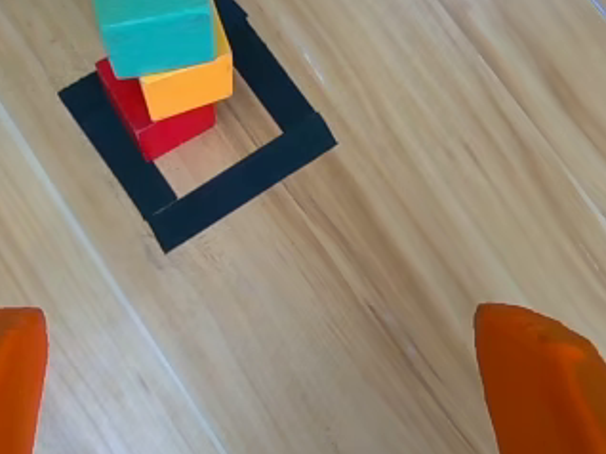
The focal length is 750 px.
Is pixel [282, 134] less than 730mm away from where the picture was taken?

Yes.

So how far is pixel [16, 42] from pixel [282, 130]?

146mm.

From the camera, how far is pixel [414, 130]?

387mm.

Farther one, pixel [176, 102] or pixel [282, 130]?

Pixel [282, 130].

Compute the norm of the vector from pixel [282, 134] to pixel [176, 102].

77mm.

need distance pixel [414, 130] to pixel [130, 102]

142mm.

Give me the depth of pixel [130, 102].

349mm.

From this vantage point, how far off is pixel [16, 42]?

384mm.

